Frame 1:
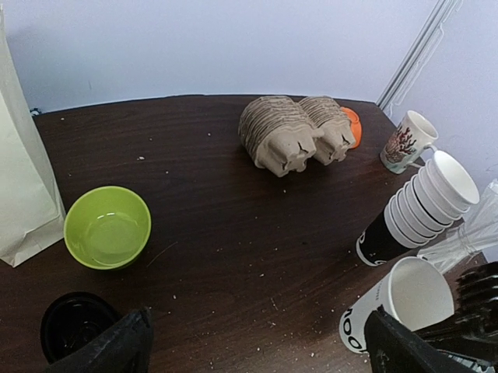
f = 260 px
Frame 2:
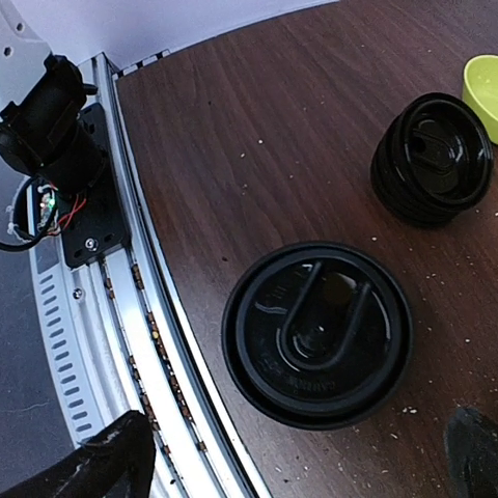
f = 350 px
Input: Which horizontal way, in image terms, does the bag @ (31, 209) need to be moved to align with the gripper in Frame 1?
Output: right
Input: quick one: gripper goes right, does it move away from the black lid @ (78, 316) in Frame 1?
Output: yep
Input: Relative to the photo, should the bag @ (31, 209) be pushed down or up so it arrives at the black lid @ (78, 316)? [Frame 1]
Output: down
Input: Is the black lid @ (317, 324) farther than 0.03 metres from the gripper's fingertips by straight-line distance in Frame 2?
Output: yep
